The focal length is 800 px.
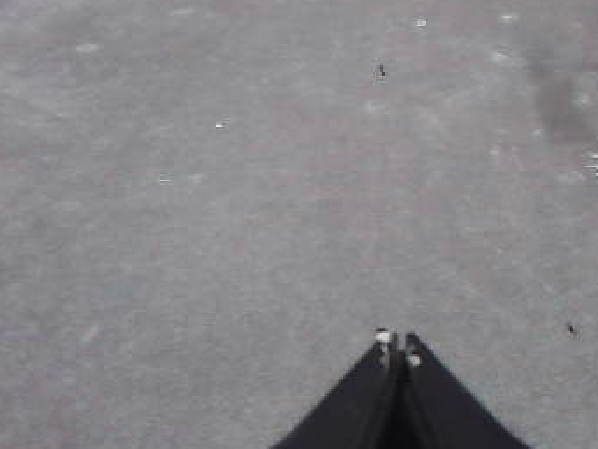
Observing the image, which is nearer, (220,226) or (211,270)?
(211,270)

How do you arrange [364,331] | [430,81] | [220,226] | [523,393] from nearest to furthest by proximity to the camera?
[523,393], [364,331], [220,226], [430,81]

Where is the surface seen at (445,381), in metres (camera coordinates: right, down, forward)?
(0.020, 0.022, 0.110)

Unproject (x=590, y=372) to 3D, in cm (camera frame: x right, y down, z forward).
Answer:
(10.4, 5.3, 27.9)

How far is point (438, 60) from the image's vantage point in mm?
514

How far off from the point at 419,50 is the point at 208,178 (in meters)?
0.192

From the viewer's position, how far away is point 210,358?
0.312m

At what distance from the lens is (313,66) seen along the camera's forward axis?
0.526m

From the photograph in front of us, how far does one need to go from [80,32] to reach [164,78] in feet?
0.410

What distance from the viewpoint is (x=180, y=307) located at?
339 mm

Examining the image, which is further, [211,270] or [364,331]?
[211,270]

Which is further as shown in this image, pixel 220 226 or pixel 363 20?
pixel 363 20

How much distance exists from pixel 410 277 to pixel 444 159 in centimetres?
9.9

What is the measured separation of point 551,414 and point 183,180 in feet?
0.756

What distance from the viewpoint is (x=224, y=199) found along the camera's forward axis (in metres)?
0.404

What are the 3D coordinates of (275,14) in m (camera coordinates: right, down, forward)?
(-0.018, -0.160, 0.613)

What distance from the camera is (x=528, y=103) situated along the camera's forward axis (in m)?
0.452

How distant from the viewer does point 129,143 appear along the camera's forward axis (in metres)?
0.463

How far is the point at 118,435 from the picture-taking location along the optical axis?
11.31 inches

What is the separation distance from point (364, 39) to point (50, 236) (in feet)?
0.867

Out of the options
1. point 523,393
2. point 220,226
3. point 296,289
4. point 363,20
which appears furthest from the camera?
point 363,20

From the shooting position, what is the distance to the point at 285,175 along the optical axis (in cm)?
41.6

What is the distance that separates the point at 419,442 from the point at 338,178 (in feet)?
1.023
